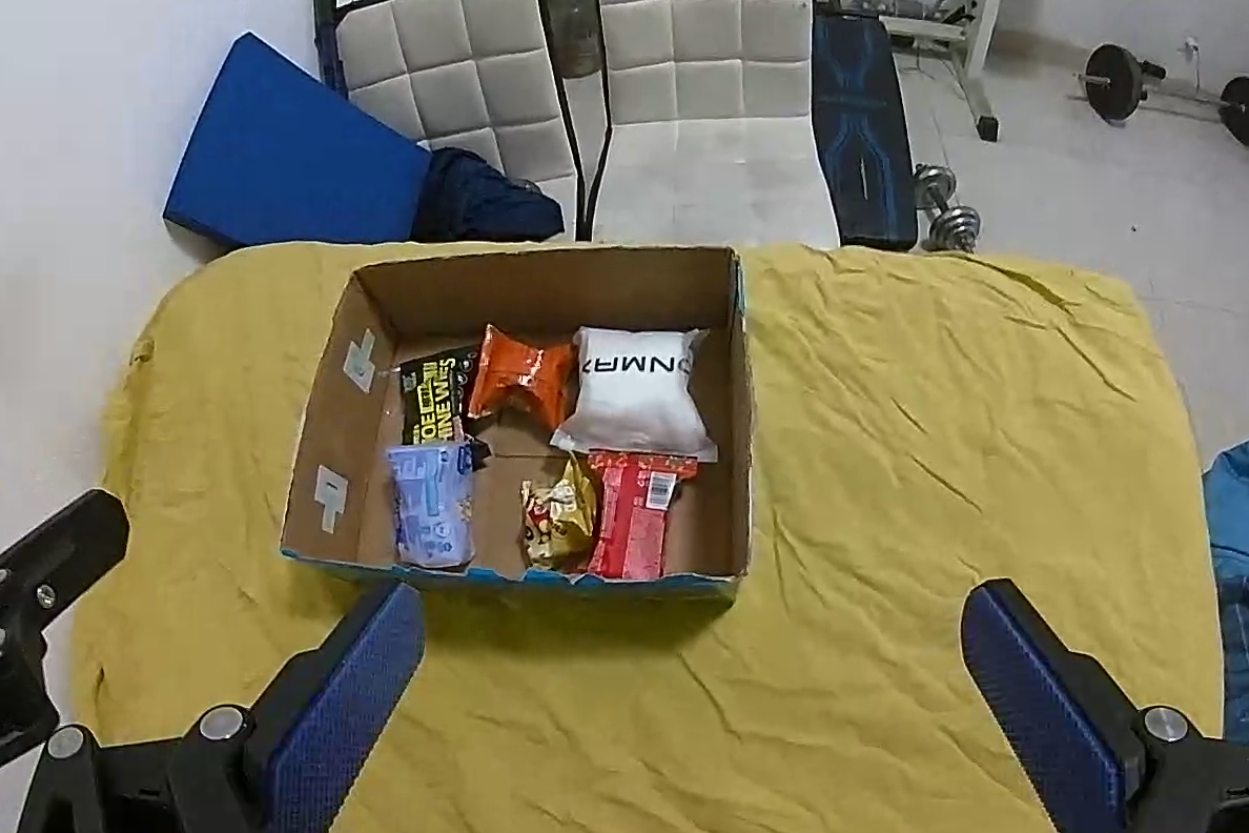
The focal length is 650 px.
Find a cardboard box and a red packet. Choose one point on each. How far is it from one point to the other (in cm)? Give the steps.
Cardboard box: at (406, 308), depth ≈ 54.6 cm
Red packet: at (639, 484), depth ≈ 47.1 cm
Difference in the image plane ≈ 26.5 cm
Depth difference = 54.6 - 47.1 = 7.5 cm
Total distance = sqrt(difference in the image plane^2 + depth difference^2) = sqrt(26.5^2 + 7.5^2) = 27.5 cm
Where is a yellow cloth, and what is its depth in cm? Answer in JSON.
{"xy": [785, 773], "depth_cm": 41.2}
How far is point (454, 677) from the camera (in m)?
0.446
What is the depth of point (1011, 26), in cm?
192.8
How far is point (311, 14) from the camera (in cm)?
80.1
